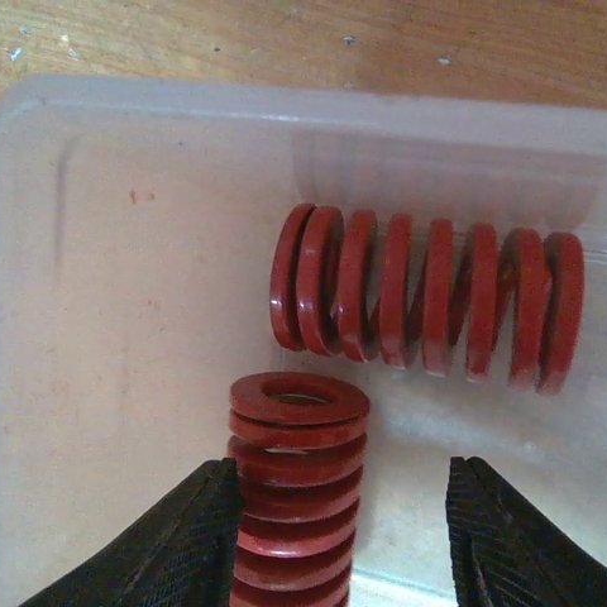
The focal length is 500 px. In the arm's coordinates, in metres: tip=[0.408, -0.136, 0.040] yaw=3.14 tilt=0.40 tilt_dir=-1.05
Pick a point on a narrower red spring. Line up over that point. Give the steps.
Narrower red spring: pixel (297, 482)
Going straight down, the gripper lands at: (342, 482)
Error right in the picture ≈ -0.007 m
Error up in the picture ≈ 0.002 m
Picture right, in the arm's axes = (cos(yaw), sin(yaw)) = (cos(3.14), sin(3.14)) = (-1.000, 0.002)
Picture up, in the arm's axes = (-sin(yaw), cos(yaw)) = (-0.002, -1.000)
Move = error right × picture right + error up × picture up = -0.007 × (-1.000, 0.002) + 0.002 × (-0.002, -1.000) = (0.007, -0.002) m
Goal = tip + move = (0.408, -0.136) + (0.007, -0.002) = (0.415, -0.138) m
Distance to move = √(0.007² + (-0.002)²) = 0.007 m
Already lined up (within 0.02 m)? 0.007 < 0.02, so yes
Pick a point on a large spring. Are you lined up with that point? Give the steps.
Large spring: pixel (430, 301)
Going straight down, the gripper lands at: (342, 482)
Error right in the picture ≈ 0.017 m
Error up in the picture ≈ 0.036 m
Picture right, in the arm's axes = (cos(yaw), sin(yaw)) = (cos(3.14), sin(3.14)) = (-1.000, 0.002)
Picture up, in the arm's axes = (-sin(yaw), cos(yaw)) = (-0.002, -1.000)
Move = error right × picture right + error up × picture up = 0.017 × (-1.000, 0.002) + 0.036 × (-0.002, -1.000) = (-0.017, -0.036) m
Goal = tip + move = (0.408, -0.136) + (-0.017, -0.036) = (0.391, -0.172) m
Distance to move = √((-0.017)² + (-0.036)²) = 0.040 m
Lined up (within 0.02 m)? 0.040 ≥ 0.02, so no
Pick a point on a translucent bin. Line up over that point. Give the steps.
Translucent bin: pixel (76, 318)
Going straight down, the gripper lands at: (342, 482)
Error right in the picture ≈ -0.082 m
Error up in the picture ≈ 0.028 m
Picture right, in the arm's axes = (cos(yaw), sin(yaw)) = (cos(3.14), sin(3.14)) = (-1.000, 0.002)
Picture up, in the arm's axes = (-sin(yaw), cos(yaw)) = (-0.002, -1.000)
Move = error right × picture right + error up × picture up = -0.082 × (-1.000, 0.002) + 0.028 × (-0.002, -1.000) = (0.082, -0.028) m
Goal = tip + move = (0.408, -0.136) + (0.082, -0.028) = (0.490, -0.164) m
Distance to move = √(0.082² + (-0.028)²) = 0.087 m
Already lined up (within 0.02 m)? 0.087 ≥ 0.02, so no
